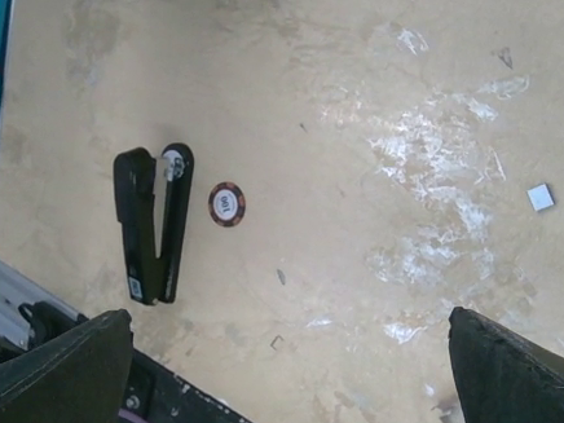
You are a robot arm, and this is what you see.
- Measure the sideways offset of the poker chip from the jaws.
- left 0.055 m
- How far does the black stapler @ x=153, y=268 sit to either side of the jaws?
- left 0.124 m
- Tell me whether the jaws would still fall short of the poker chip once pushed 0.43 m along their axis.
- nope
- Along the line the hand is pointing, how far ahead of the fingertips does the black stapler @ x=153, y=268 lie?
- 0.264 m
